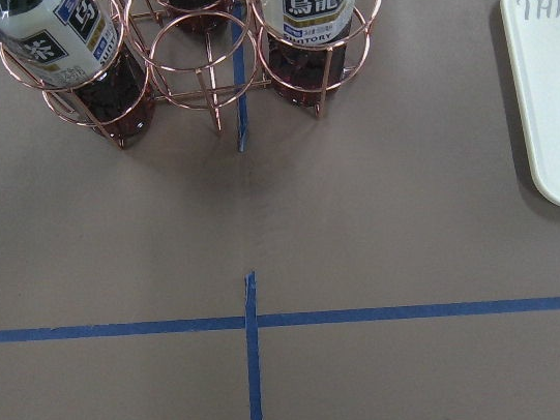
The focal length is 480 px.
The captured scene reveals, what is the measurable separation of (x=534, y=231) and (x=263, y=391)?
255mm

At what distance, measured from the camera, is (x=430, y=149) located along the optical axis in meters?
0.417

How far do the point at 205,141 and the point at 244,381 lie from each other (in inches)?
8.08

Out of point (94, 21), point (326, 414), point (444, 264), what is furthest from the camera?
point (444, 264)

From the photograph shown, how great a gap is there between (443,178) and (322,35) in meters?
0.166

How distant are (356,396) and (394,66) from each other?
0.283m

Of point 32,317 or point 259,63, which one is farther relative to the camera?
point 259,63

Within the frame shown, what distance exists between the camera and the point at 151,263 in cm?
40.0

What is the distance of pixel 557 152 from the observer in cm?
41.2

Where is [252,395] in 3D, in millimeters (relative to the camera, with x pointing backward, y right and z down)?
(-374, -22, 146)

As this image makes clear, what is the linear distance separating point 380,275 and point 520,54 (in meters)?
0.232

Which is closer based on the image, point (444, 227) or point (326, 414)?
point (326, 414)

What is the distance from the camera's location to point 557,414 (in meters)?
0.366

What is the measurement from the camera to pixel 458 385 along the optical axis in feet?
1.221

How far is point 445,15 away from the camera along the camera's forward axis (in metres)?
0.446

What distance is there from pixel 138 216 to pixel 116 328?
9.5 cm

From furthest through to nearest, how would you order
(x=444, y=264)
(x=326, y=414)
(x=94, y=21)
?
(x=444, y=264) > (x=326, y=414) > (x=94, y=21)

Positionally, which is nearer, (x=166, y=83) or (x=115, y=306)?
(x=115, y=306)

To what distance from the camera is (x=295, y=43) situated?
1.064ft

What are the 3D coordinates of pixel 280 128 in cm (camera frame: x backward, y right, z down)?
(-42.5, 0.0, -7.1)

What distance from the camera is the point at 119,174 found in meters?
0.419

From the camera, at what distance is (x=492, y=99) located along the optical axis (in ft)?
1.397

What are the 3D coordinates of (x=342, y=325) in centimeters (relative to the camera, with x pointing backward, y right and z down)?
(-38.5, 5.0, 9.3)
